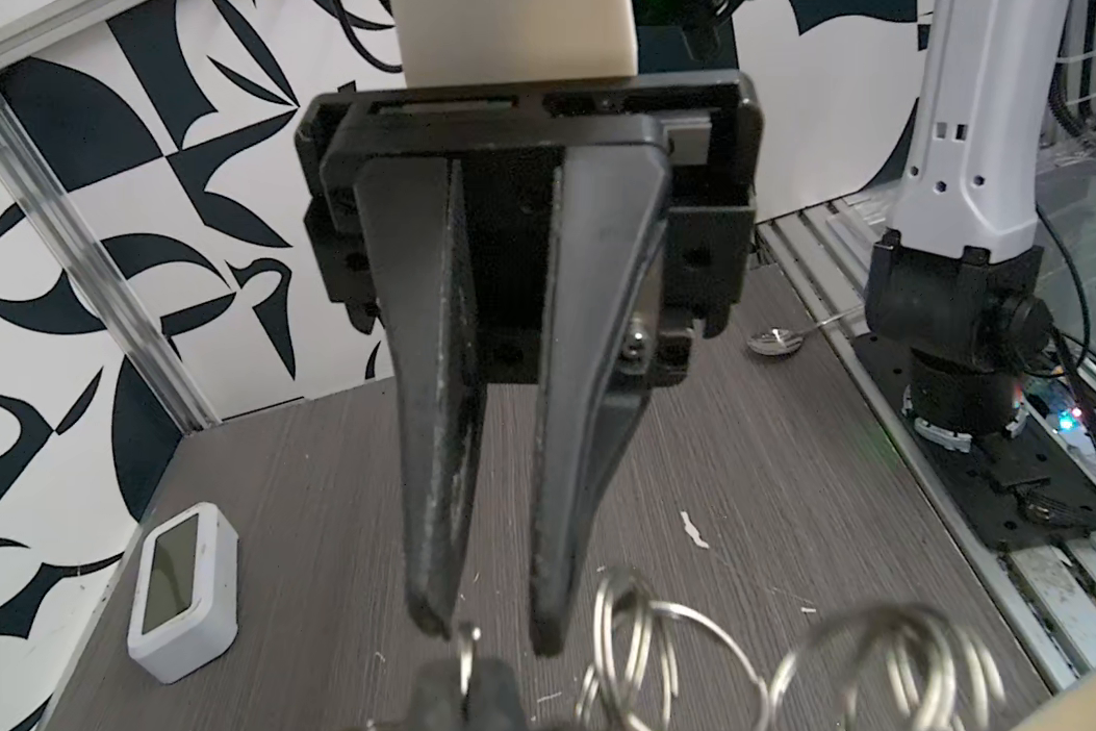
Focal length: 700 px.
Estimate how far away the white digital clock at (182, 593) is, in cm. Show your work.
Real size ≈ 13.6 cm
Opposite edges: (180, 677), (185, 512)
Size in the image = √((185 − 180)² + (677 − 512)²) = 165 px
Depth = focal length × real size ÷ size in the image = 700 × 13.6 ÷ 165 = 57.7 cm
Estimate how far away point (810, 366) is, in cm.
58.4
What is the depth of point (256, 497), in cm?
72.6
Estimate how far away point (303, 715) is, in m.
0.508
